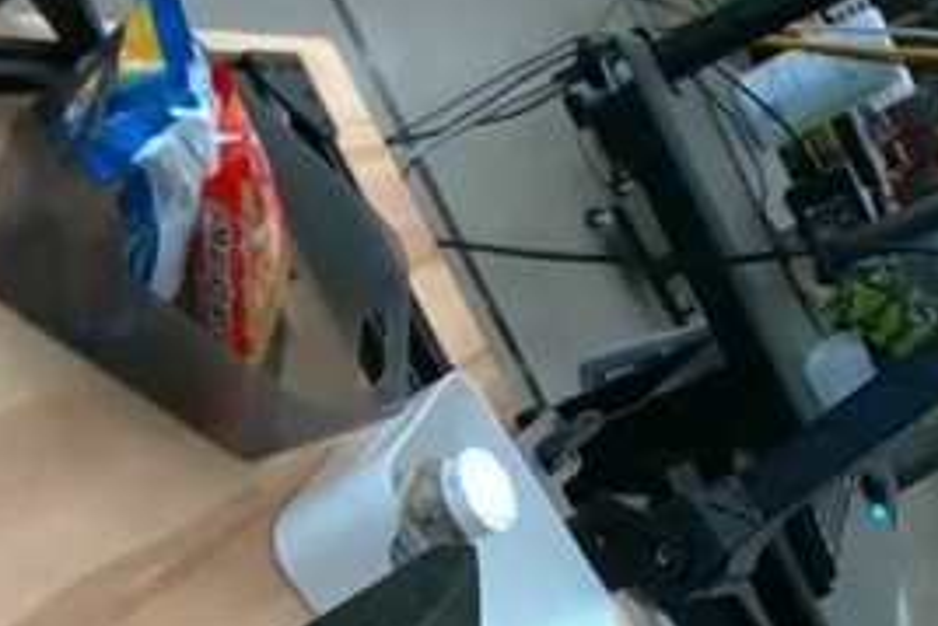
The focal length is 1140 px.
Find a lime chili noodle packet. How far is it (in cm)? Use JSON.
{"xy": [138, 113], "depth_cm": 45.4}
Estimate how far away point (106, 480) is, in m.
0.485
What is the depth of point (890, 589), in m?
1.507
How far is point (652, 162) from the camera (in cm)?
113.5
